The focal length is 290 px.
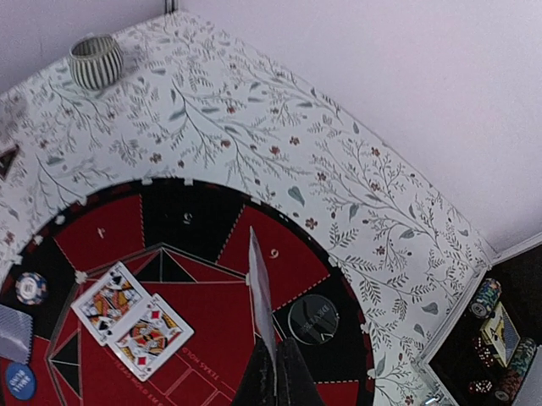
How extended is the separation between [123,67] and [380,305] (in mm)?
601

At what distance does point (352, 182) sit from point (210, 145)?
221 millimetres

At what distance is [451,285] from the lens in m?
0.37

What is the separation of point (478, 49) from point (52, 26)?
801 mm

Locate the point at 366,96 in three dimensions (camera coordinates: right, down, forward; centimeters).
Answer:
(16.3, -18.2, 46.0)

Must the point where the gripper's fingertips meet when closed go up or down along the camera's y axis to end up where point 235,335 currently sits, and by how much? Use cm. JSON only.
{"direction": "down", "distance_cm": 9.5}

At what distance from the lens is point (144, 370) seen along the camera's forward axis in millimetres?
249

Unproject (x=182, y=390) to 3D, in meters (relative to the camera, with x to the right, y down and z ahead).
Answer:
(-0.095, 0.200, 0.250)

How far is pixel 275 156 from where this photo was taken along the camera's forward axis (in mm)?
425

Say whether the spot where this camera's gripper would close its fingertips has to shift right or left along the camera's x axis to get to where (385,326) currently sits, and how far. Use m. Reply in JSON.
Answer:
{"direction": "right", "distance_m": 0.144}

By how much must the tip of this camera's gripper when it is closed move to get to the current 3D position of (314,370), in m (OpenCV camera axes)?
(0.046, 0.140, 0.192)

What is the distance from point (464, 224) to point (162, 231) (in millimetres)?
491

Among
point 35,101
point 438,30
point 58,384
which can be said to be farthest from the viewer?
point 35,101

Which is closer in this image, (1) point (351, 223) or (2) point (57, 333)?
(2) point (57, 333)

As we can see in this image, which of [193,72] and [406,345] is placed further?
[193,72]

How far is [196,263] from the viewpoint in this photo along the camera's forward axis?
32.4 centimetres

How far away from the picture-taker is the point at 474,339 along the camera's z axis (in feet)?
1.04

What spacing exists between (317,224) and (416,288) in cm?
17.2

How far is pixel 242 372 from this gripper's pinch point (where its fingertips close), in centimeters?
22.5

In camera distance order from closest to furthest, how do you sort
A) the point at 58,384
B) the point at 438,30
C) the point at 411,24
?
the point at 58,384 < the point at 438,30 < the point at 411,24

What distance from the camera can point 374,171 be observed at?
451 mm

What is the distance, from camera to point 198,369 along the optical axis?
26.5 centimetres

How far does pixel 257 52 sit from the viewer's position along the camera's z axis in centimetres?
55.9

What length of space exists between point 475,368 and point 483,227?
0.25 m

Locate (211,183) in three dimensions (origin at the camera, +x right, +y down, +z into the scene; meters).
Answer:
(-0.082, -0.024, 0.380)

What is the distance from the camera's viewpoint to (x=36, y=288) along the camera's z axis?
25.0 cm

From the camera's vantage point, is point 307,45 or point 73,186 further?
point 307,45
